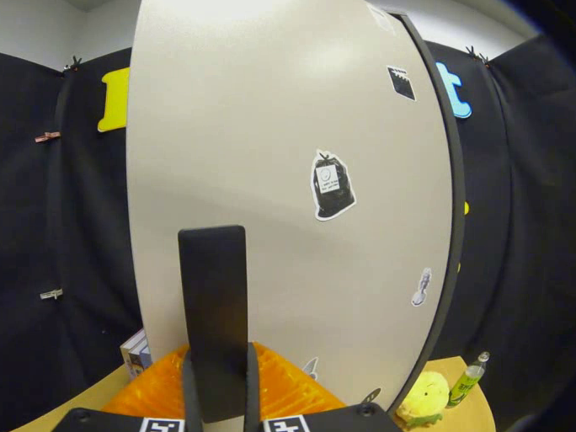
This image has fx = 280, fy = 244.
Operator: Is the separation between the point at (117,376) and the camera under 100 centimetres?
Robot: yes
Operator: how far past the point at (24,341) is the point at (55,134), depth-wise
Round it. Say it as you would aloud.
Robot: twenty centimetres
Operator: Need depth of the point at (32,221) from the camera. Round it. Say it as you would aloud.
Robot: sixty-two centimetres
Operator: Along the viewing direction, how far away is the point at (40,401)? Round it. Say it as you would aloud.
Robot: forty-three centimetres
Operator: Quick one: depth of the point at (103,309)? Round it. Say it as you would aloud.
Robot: seventy-three centimetres
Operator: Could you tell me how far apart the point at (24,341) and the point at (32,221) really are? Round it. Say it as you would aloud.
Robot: forty-nine centimetres
